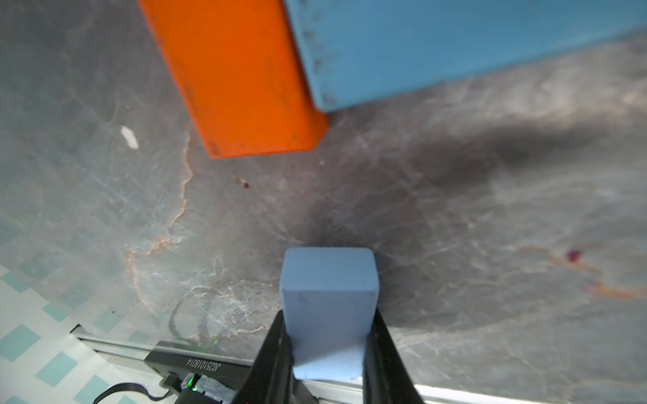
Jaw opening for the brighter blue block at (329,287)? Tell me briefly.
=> About 2.8 centimeters.
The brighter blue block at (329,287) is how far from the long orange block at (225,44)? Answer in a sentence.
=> My estimate is 5.9 centimeters.
